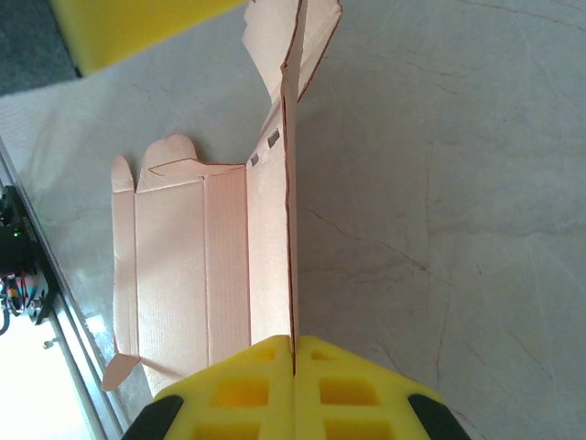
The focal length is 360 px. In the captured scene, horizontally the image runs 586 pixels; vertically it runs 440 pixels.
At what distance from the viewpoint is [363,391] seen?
0.232 ft

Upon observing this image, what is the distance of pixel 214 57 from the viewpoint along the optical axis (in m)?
0.25

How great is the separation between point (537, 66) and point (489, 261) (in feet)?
0.26

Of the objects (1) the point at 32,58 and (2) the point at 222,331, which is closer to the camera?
(1) the point at 32,58

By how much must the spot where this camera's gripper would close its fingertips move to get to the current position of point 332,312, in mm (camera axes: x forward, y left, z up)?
(103, -22, -14)

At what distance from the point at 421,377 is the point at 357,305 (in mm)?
44

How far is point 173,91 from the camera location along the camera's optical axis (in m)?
0.28

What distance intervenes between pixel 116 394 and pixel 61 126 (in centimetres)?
29.5

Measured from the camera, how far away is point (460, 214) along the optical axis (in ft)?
0.52

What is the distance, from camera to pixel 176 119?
0.917 ft

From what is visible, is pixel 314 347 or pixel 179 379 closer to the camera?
pixel 314 347

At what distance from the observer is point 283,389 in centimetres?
6.6

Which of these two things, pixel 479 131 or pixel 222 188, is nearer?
pixel 479 131

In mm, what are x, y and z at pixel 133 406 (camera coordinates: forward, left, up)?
(311, 136, -162)

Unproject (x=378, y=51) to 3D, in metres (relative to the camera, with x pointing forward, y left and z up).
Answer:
(0.181, -0.046, 0.086)

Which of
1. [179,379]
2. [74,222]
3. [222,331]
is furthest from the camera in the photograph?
[74,222]

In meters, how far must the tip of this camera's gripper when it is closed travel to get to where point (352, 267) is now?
0.10

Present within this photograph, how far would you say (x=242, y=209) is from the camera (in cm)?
22.8

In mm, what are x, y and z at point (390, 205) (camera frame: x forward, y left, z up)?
(177, -50, 8)

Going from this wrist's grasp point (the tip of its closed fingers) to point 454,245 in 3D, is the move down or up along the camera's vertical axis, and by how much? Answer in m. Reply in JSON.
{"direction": "up", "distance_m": 0.024}

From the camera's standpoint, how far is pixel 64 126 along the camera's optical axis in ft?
1.31

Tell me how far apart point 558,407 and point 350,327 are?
0.09 m

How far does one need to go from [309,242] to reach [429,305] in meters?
0.07

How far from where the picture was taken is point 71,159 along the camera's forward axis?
0.39 meters

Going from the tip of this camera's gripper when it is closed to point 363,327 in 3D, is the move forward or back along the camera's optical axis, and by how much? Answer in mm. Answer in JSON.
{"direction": "forward", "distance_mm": 92}

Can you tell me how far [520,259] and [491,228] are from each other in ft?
0.05

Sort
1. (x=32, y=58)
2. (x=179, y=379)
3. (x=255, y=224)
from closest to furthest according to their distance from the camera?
(x=32, y=58) → (x=255, y=224) → (x=179, y=379)
